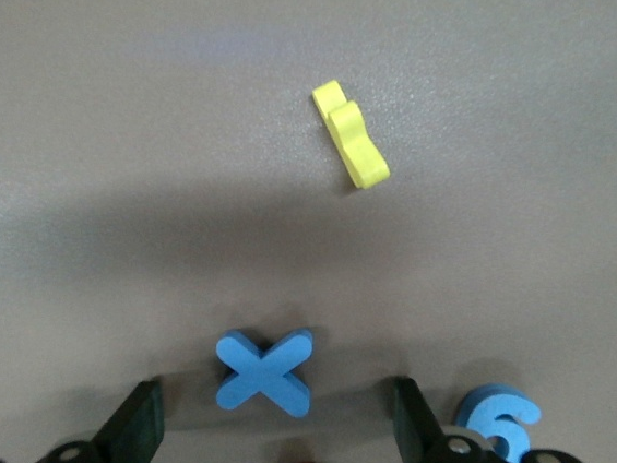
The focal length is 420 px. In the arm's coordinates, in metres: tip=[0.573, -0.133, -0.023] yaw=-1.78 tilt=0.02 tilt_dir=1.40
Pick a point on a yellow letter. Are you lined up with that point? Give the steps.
Yellow letter: at (352, 135)
Where the gripper would land: (278, 389)
Error right in the picture ≈ 0.025 m
Error up in the picture ≈ 0.092 m
Picture right, in the arm's axes = (cos(yaw), sin(yaw)) = (cos(-1.78), sin(-1.78)) = (-0.208, -0.978)
Picture up, in the arm's axes = (-sin(yaw), cos(yaw)) = (0.978, -0.208)
Move = error right × picture right + error up × picture up = 0.025 × (-0.208, -0.978) + 0.092 × (0.978, -0.208) = (0.085, -0.044) m
Target = tip + move = (0.573, -0.133) + (0.085, -0.044) = (0.658, -0.177) m
Distance to move = √(0.085² + (-0.044)²) = 0.096 m
Lined up (within 0.02 m)? 0.096 ≥ 0.02, so no
